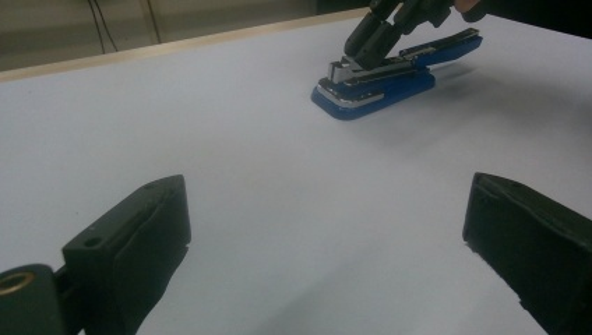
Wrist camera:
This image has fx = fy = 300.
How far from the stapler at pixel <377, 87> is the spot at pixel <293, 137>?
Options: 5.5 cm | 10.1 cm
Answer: 10.1 cm
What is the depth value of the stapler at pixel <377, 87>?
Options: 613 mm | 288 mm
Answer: 288 mm
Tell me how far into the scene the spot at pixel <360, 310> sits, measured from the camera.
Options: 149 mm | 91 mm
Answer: 149 mm
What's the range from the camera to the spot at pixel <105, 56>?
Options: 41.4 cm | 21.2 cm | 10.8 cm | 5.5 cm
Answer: 41.4 cm
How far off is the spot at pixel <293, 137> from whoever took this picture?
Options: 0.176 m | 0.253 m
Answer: 0.253 m
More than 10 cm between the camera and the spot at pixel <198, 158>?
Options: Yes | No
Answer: Yes
